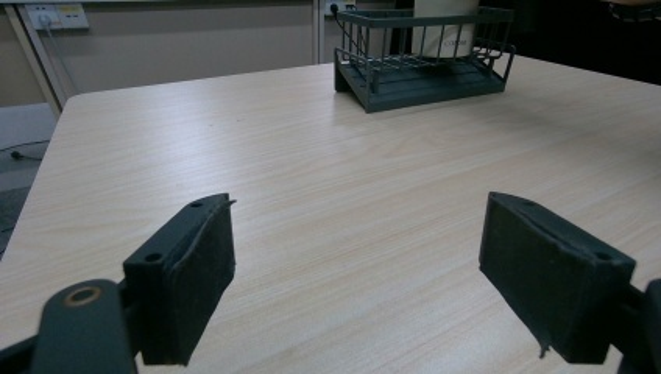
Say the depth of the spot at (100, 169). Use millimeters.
About 308 mm.
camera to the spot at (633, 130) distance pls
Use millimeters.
About 398 mm.
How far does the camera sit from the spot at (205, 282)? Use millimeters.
About 77 mm.
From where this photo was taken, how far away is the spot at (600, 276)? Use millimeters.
About 63 mm.
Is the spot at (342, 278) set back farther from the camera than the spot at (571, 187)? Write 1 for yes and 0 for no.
0
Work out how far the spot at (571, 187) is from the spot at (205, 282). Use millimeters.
About 317 mm.
